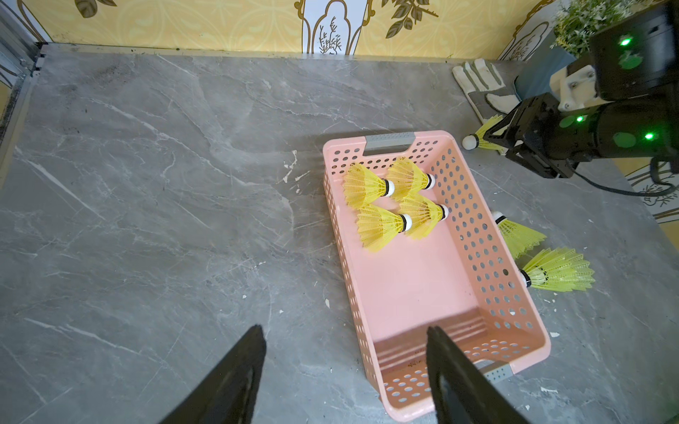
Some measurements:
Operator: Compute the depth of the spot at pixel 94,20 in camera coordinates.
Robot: Roughly 39.3 centimeters from the viewpoint.
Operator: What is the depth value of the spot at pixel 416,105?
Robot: Roughly 50.2 centimeters.
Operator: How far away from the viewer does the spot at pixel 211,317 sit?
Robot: The camera is 28.6 centimeters from the spot at pixel 211,317.
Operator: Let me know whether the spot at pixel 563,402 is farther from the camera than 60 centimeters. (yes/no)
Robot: No.
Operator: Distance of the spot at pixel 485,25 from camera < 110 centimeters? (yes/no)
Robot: Yes.
